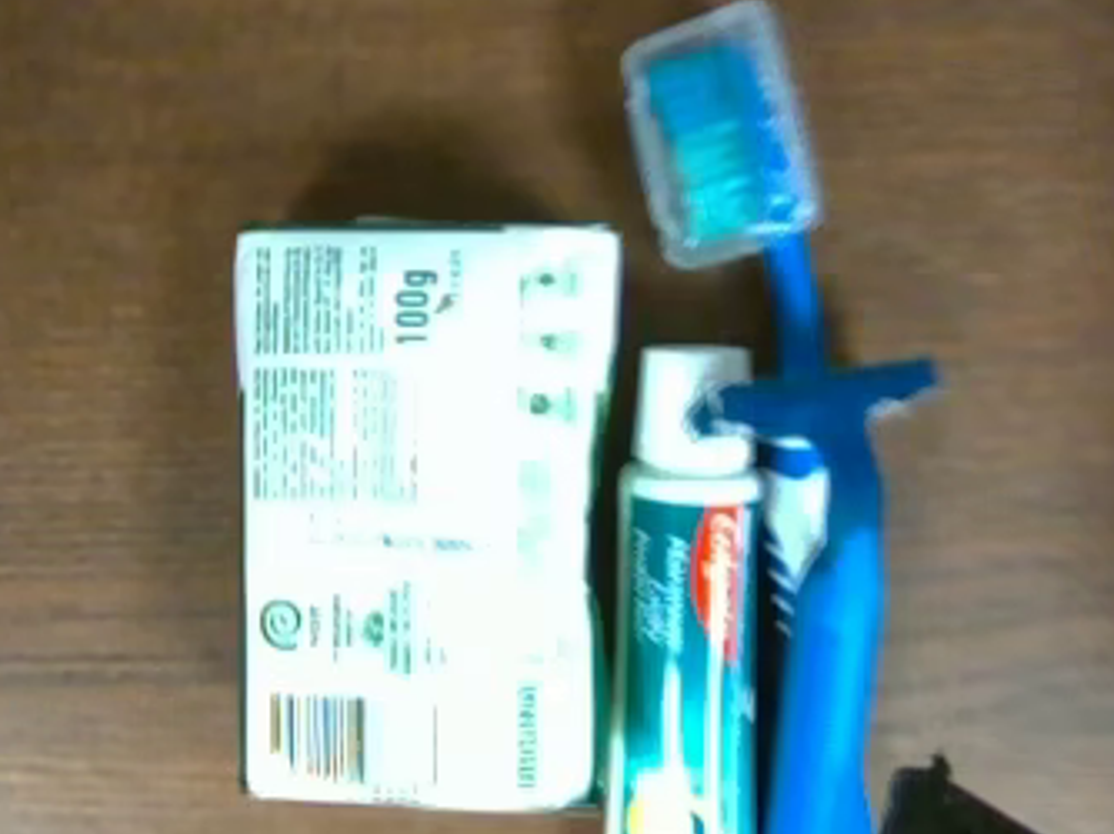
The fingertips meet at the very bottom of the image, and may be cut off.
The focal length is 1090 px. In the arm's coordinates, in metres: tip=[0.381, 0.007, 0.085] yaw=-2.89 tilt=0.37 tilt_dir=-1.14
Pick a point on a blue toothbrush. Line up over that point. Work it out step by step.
Blue toothbrush: pixel (715, 115)
Going straight down, the gripper lands at: (460, 643)
Gap right in the image ~ 0.038 m
Gap up in the image ~ 0.078 m
Image right, in the arm's axes = (cos(yaw), sin(yaw)) = (cos(-2.89), sin(-2.89)) = (-0.969, -0.249)
Image up, in the arm's axes = (-sin(yaw), cos(yaw)) = (0.249, -0.969)
Move = gap right * image right + gap up * image up = 0.038 * (-0.969, -0.249) + 0.078 * (0.249, -0.969) = (-0.017, -0.085) m
Target = tip + move = (0.381, 0.007) + (-0.017, -0.085) = (0.364, -0.078) m
Length of the move = sqrt((-0.017)**2 + (-0.085)**2) = 0.087 m
Lined up before moving (within 0.02 m)? 0.087 >= 0.02, so no
